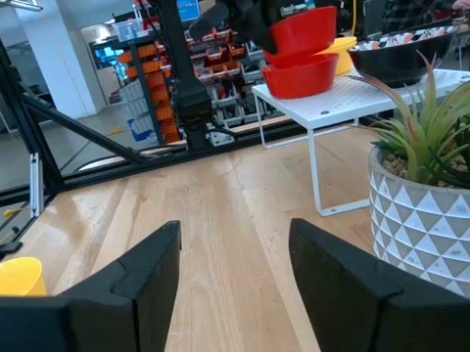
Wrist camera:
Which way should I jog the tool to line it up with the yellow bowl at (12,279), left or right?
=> Left, judging by the image.
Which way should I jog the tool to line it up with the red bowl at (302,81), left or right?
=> Right, judging by the image.
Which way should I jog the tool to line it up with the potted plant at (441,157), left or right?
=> Right, judging by the image.
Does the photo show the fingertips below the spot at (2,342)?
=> No.
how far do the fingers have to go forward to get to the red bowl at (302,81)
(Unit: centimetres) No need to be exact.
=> 39 cm or so.
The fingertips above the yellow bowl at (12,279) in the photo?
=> Yes.
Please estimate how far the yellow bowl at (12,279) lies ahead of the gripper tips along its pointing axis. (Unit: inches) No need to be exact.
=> Estimated 10 in.
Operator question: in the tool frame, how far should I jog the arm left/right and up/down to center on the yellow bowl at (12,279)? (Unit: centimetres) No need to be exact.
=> You'd move 26 cm left and 21 cm down.
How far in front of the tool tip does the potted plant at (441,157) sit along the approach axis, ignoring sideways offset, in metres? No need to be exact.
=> Looks like 0.12 m.
